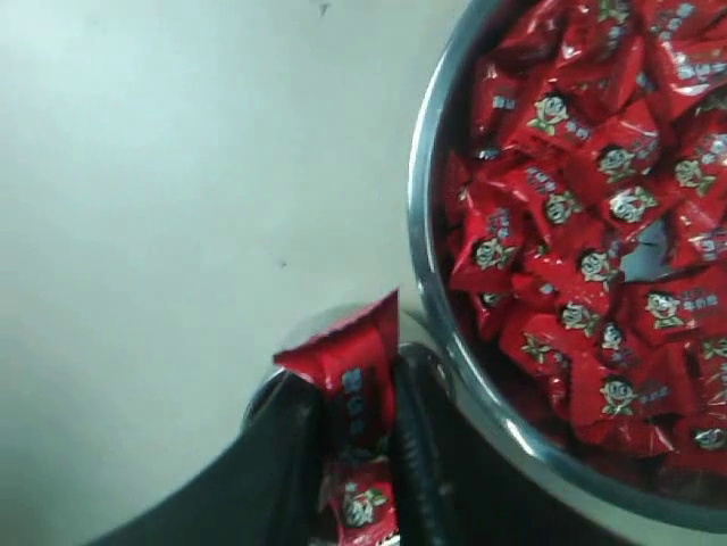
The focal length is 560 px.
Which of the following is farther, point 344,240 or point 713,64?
point 344,240

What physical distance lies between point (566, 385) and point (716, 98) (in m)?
0.120

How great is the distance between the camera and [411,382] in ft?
0.335

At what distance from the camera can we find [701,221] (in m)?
0.213

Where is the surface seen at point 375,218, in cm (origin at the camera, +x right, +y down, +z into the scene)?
(0.6, -1.3, 24.6)

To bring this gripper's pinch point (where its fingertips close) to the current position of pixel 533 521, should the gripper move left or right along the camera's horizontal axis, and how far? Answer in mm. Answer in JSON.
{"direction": "right", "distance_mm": 20}

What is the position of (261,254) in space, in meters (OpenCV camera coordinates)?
(-0.046, 0.002, 0.255)

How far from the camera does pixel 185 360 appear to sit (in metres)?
0.267

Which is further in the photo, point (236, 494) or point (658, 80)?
point (658, 80)

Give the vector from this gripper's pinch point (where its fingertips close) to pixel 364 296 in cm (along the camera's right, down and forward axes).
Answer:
(0.1, -1.1, 13.1)

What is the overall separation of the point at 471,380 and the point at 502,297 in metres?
0.037

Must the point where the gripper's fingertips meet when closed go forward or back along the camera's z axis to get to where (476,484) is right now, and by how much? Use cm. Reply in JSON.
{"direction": "back", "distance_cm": 4.8}

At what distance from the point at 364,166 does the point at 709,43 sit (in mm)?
133

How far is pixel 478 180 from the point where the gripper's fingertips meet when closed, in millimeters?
121

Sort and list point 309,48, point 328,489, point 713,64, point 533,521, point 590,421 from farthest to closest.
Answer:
1. point 309,48
2. point 590,421
3. point 713,64
4. point 328,489
5. point 533,521

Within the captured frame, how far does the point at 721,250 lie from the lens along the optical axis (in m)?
0.213

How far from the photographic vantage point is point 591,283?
21.2 cm

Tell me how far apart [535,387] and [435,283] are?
65mm

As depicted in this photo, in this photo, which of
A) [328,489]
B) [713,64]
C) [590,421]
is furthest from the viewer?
[590,421]

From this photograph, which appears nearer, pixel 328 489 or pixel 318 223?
pixel 328 489

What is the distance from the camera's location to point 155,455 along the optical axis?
0.276 metres

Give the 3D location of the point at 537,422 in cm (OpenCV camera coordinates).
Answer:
(6.7, 6.6, 21.4)

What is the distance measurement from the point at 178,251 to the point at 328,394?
7.18 inches

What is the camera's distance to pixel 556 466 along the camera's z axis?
210 millimetres

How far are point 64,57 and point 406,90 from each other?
0.157 m

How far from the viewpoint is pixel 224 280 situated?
26.0 cm

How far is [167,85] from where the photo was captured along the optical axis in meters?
0.252
